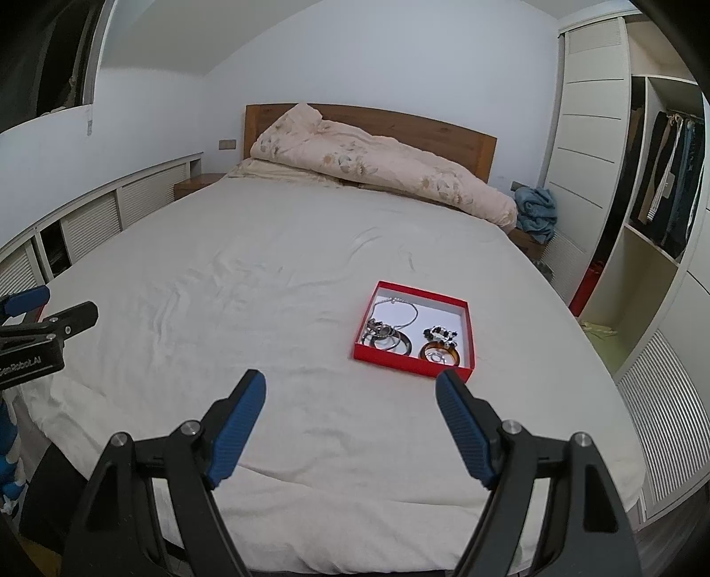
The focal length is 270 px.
Depth comparison of pixel (178,247) and pixel (290,108): the farther is pixel (290,108).
The z-distance from the camera to pixel (302,99) is 1.539 m.
Pixel (494,363) has a depth from the camera of 0.469 m.
The distance between the lens and pixel (195,428) is 0.069 m.
From the lens, pixel (294,374) is about 0.405 m away.
In camera coordinates, pixel (325,167) has a depth of 1.405 m.
Between pixel (195,428) and pixel (494,363), the distance is 0.525 m.
The distance from pixel (294,374) to pixel (178,247) is 0.587 m.
